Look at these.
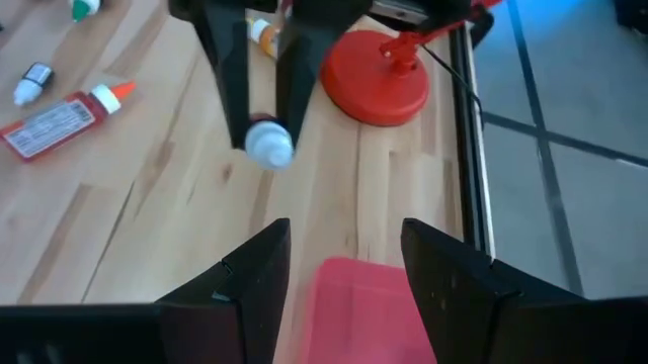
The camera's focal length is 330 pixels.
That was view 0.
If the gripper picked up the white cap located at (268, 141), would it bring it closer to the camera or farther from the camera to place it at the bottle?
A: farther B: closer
A
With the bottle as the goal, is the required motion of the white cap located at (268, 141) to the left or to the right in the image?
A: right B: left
B
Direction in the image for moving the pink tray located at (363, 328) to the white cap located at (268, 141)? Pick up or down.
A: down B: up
B
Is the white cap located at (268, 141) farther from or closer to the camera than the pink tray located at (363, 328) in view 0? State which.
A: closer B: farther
A
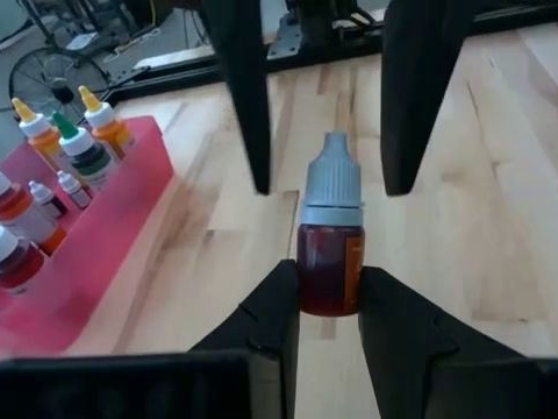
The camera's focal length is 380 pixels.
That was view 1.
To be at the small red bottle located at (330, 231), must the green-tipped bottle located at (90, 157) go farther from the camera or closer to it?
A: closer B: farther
A
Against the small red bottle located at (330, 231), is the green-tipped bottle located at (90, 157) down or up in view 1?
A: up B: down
A
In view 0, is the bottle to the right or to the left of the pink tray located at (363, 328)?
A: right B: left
B
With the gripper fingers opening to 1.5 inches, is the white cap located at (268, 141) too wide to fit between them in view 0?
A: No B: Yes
A
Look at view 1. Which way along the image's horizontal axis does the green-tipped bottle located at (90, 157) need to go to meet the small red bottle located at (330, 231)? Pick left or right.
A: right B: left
A
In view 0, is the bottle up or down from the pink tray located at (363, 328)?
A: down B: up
B
